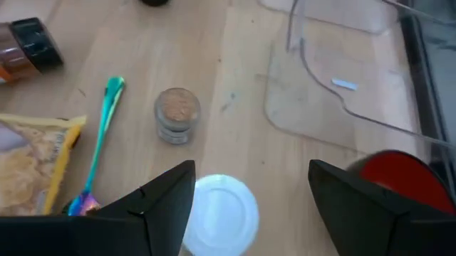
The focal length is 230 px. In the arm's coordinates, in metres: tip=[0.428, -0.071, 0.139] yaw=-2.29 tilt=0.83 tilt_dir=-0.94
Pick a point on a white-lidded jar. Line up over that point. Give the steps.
White-lidded jar: at (221, 212)
Spot straight below the gripper: (236, 179)
Gap right in the image ≈ -0.009 m
Gap up in the image ≈ -0.019 m
Image right, in the arm's axes = (cos(yaw), sin(yaw)) = (cos(-2.29), sin(-2.29)) = (-0.659, -0.752)
Image up, in the arm's axes = (-sin(yaw), cos(yaw)) = (0.752, -0.659)
Move = gap right * image right + gap up * image up = -0.009 * (-0.659, -0.752) + (-0.019) * (0.752, -0.659) = (-0.008, 0.019) m
Target = tip + move = (0.428, -0.071) + (-0.008, 0.019) = (0.420, -0.052) m
Distance to move = sqrt((-0.008)^2 + 0.019^2) = 0.021 m
Already lined up (within 0.02 m)? 0.021 >= 0.02, so no
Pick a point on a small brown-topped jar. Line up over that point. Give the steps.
Small brown-topped jar: at (177, 113)
Spot straight below the gripper: (236, 179)
Gap right in the image ≈ -0.038 m
Gap up in the image ≈ 0.061 m
Image right, in the arm's axes = (cos(yaw), sin(yaw)) = (cos(-2.29), sin(-2.29)) = (-0.659, -0.752)
Image up, in the arm's axes = (-sin(yaw), cos(yaw)) = (0.752, -0.659)
Move = gap right * image right + gap up * image up = -0.038 * (-0.659, -0.752) + 0.061 * (0.752, -0.659) = (0.071, -0.012) m
Target = tip + move = (0.428, -0.071) + (0.071, -0.012) = (0.499, -0.083) m
Distance to move = sqrt(0.071^2 + (-0.012)^2) = 0.072 m
Already lined up (within 0.02 m)? 0.072 >= 0.02, so no
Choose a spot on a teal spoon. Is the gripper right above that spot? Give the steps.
Teal spoon: at (100, 142)
Spot straight below the gripper: (236, 179)
Gap right in the image ≈ -0.105 m
Gap up in the image ≈ 0.047 m
Image right, in the arm's axes = (cos(yaw), sin(yaw)) = (cos(-2.29), sin(-2.29)) = (-0.659, -0.752)
Image up, in the arm's axes = (-sin(yaw), cos(yaw)) = (0.752, -0.659)
Move = gap right * image right + gap up * image up = -0.105 * (-0.659, -0.752) + 0.047 * (0.752, -0.659) = (0.105, 0.048) m
Target = tip + move = (0.428, -0.071) + (0.105, 0.048) = (0.533, -0.023) m
Distance to move = sqrt(0.105^2 + 0.048^2) = 0.115 m
Lined up (within 0.02 m)? 0.115 >= 0.02, so no
